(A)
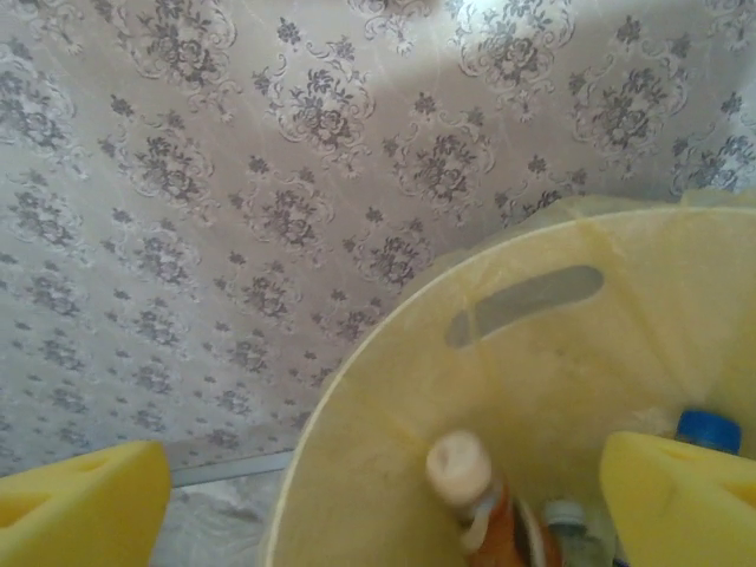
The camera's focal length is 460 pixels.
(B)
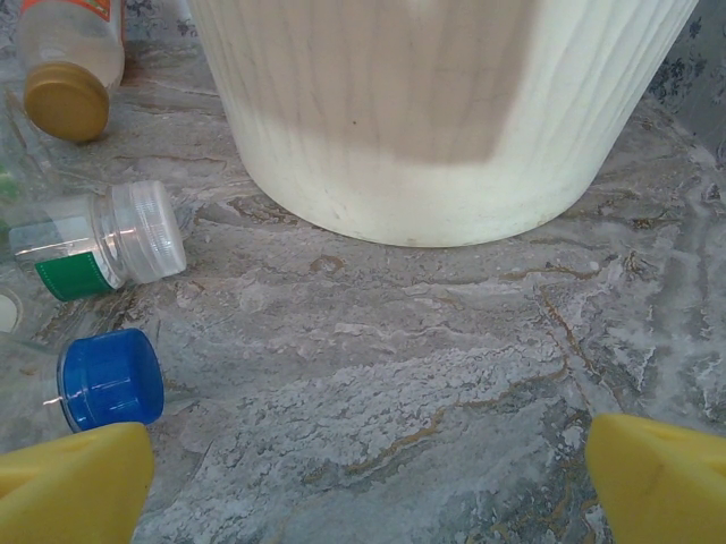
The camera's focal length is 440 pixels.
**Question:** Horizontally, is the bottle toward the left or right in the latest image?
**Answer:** Left.

